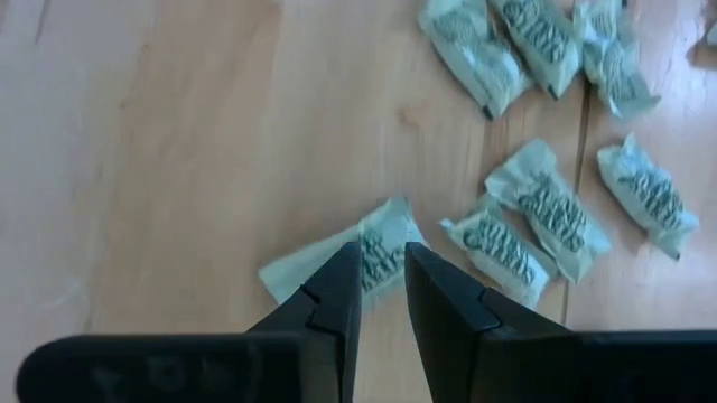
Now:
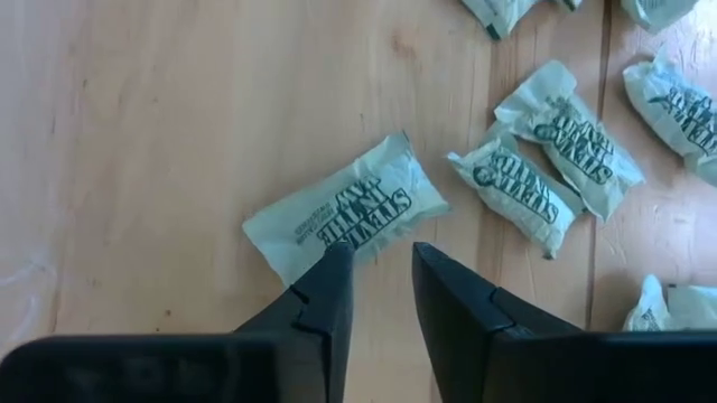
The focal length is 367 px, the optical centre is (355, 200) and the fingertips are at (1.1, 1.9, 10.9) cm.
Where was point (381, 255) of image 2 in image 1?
[380, 309]
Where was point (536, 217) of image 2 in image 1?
[515, 279]
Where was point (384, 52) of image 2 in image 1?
[392, 123]
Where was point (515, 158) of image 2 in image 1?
[500, 225]
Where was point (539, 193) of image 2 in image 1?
[519, 257]
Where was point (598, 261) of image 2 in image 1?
[569, 319]
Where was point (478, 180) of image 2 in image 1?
[468, 244]
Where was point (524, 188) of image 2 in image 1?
[506, 253]
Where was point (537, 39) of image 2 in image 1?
[525, 119]
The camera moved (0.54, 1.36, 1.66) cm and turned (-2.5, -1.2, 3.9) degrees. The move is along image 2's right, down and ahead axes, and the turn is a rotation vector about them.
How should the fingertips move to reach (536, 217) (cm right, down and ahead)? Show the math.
Match in image 1: (515, 279)
Lens distortion: small
Corrected for the turn = (515, 279) rotated by (2.5, 1.2, -3.9) degrees = (527, 252)
Shift in y = 252 - 217 = 35 px
Pixels from centre = 252 - 200 = 52 px
Depth = (focal length * move down - pixels from centre * move ahead) / shift = (367 * 1.36 - 52 * 1.66) / 35 = (499.12 - 86.32) / 35 = 412.8 / 35 = 11.8 cm
Right of the camera = (x - centre x) * depth / focal length = (536 - 355) * 11.8 / 367 = 5.8 cm
Down from the camera = (y - centre y) * depth / focal length = (217 - 200) * 11.8 / 367 = 0.5 cm
Offset = (right, down, depth) - fingertips = (5.8, 0.5, 11.8) - (1.1, 1.9, 10.9) = (4.7, -1.4, 0.9) cm
Between the fingers? maybe
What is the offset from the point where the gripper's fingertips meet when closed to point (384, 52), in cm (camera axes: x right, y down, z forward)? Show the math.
Match in image 1: (392, 123)
Lens distortion: small
Corrected for the turn = (392, 123) rotated by (2.5, 1.2, -3.9) degrees = (394, 103)
Shift in y = 103 - 52 = 51 px
Pixels from centre = 103 - 200 = -97 px
Depth = (focal length * move down - pixels from centre * move ahead) / shift = (367 * 1.36 - (-97) * 1.66) / 51 = (499.12 - (-161.02)) / 51 = 660.14 / 51 = 12.9 cm
Right of the camera = (x - centre x) * depth / focal length = (384 - 355) * 12.9 / 367 = 1.0 cm
Down from the camera = (y - centre y) * depth / focal length = (52 - 200) * 12.9 / 367 = -5.2 cm
Offset = (right, down, depth) - fingertips = (1.0, -5.2, 12.9) - (1.1, 1.9, 10.9) = (-0.1, -7.1, 2.0) cm
Between the fingers? no
